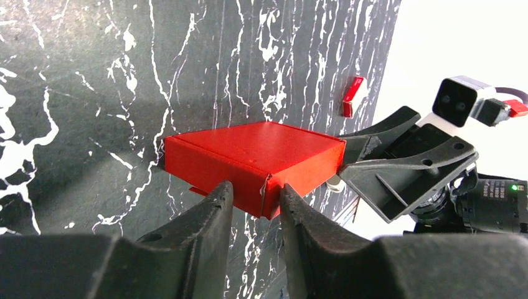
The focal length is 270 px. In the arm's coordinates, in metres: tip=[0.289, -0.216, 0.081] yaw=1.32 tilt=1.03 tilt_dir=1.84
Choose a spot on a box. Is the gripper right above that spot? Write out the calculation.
Box: pixel (261, 155)
Spot straight below the gripper: (173, 153)
Gap right in the picture ≈ 0.018 m
Gap up in the picture ≈ 0.009 m
Picture right, in the arm's axes = (cos(yaw), sin(yaw)) = (cos(1.32), sin(1.32)) = (0.248, 0.969)
Picture up, in the arm's axes = (-sin(yaw), cos(yaw)) = (-0.969, 0.248)
Move = gap right × picture right + gap up × picture up = 0.018 × (0.248, 0.969) + 0.009 × (-0.969, 0.248) = (-0.004, 0.020) m
New position = tip + move = (0.289, -0.216) + (-0.004, 0.020) = (0.285, -0.196) m
Length of the move = √((-0.004)² + 0.020²) = 0.02040 m
Lined up (within 0.02 m)? 0.02040 ≥ 0.02, so no
